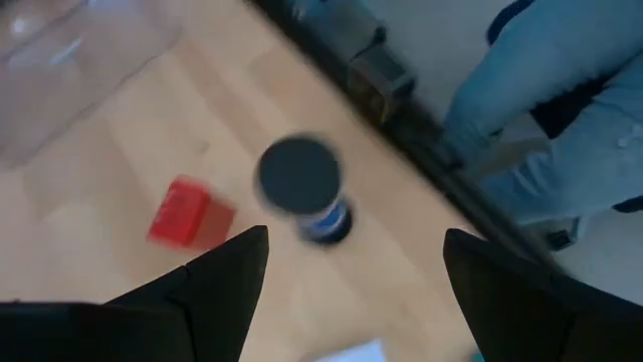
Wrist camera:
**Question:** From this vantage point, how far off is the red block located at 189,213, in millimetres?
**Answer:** 219

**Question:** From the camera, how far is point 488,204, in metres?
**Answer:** 0.238

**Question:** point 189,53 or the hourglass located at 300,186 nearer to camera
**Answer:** hourglass located at 300,186

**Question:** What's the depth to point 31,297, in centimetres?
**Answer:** 27.2

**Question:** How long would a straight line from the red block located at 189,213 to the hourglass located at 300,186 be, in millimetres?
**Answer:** 98

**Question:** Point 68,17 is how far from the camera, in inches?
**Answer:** 15.2

